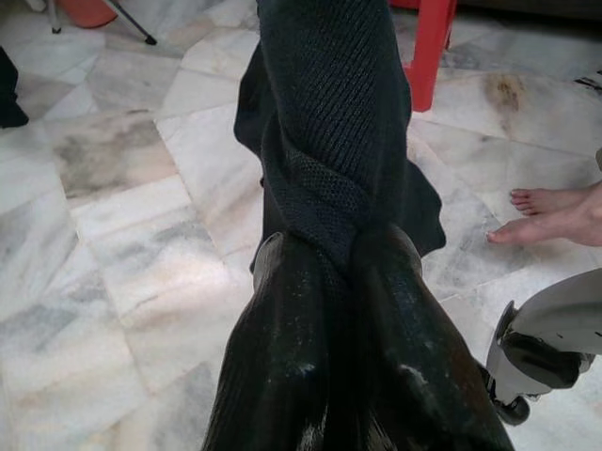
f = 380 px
pixel [510, 82] distance from lens - 1145mm.
camera depth of pixel [565, 256] - 878mm.
pixel [156, 269] depth (from camera) - 911mm.
camera depth of pixel [8, 388] - 814mm.
